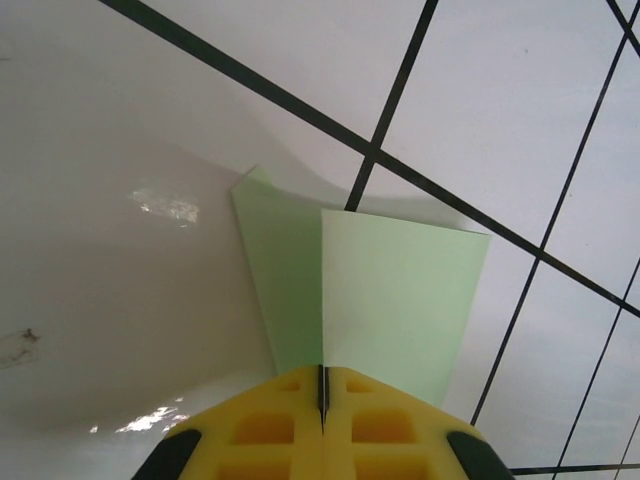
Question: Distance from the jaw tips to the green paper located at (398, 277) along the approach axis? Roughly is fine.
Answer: 0.04 m

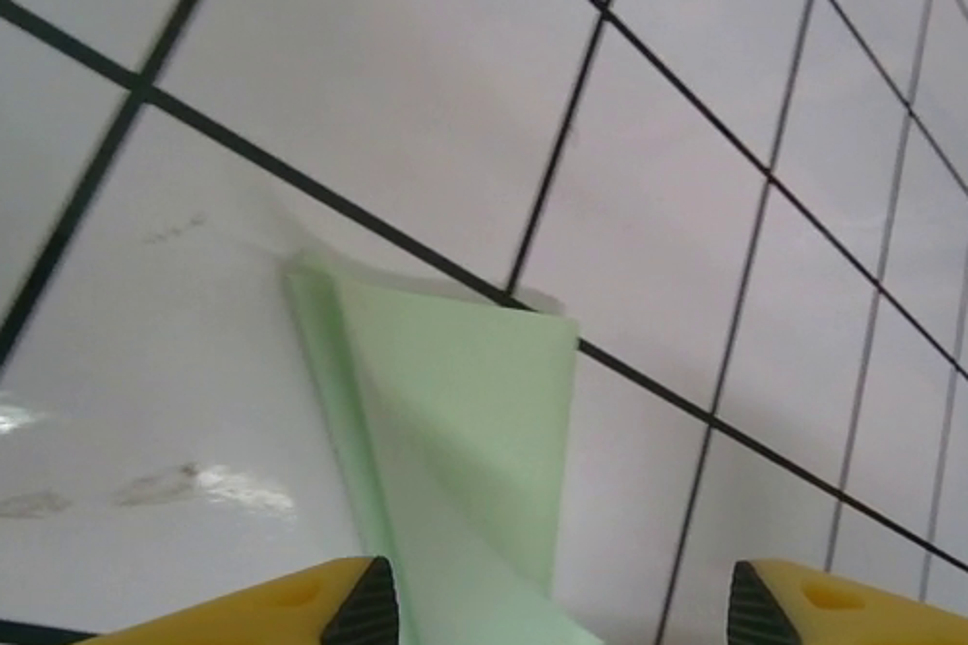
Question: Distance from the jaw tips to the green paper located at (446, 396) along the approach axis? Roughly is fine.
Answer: 0.10 m

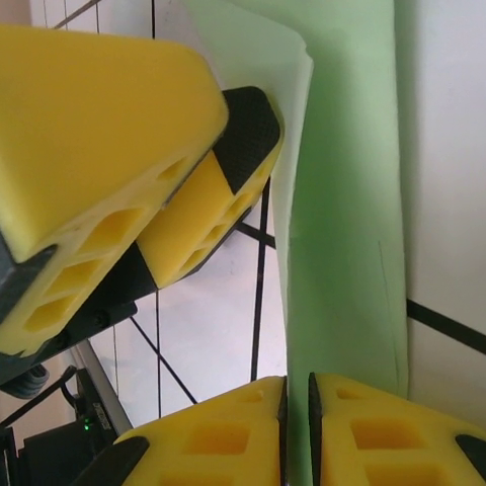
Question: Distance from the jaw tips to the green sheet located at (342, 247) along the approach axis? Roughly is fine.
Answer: 0.02 m

